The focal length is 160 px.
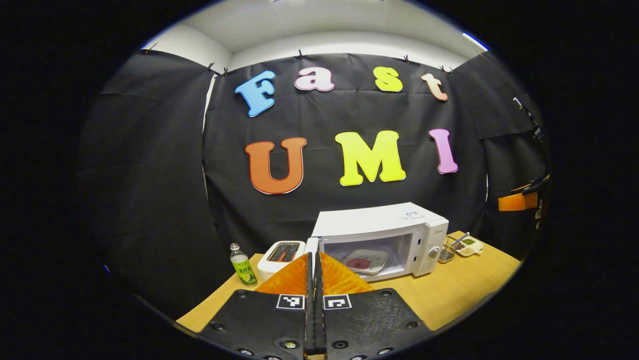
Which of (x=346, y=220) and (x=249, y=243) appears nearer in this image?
(x=346, y=220)

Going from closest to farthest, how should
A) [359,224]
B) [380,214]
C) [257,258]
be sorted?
[359,224]
[380,214]
[257,258]

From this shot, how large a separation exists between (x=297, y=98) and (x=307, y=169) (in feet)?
1.438

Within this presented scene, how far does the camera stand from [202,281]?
50.9 cm

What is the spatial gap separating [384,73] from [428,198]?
89.8 cm

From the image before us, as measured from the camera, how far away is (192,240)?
1.780ft

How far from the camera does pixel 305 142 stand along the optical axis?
735mm

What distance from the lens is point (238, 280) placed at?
17.34 inches

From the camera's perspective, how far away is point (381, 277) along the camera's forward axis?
1.288ft

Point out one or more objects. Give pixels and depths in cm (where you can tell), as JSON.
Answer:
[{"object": "white plate", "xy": [367, 261], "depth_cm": 47.4}, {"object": "microwave", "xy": [382, 237]}, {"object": "white toaster", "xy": [282, 257], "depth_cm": 40.4}, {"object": "small bottle", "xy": [242, 265], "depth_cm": 39.2}, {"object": "table", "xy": [449, 295]}]

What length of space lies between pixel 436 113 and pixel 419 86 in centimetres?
23.8

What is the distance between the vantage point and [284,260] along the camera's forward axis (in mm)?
386

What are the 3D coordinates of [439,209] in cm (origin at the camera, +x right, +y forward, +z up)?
(68.5, 69.7, -17.1)

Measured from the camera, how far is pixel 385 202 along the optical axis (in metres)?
0.736

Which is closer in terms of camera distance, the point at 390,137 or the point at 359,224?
the point at 359,224

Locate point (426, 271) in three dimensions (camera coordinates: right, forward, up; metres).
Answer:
(0.354, 0.347, -0.328)

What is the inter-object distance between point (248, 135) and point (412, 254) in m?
0.887

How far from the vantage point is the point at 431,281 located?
316 mm
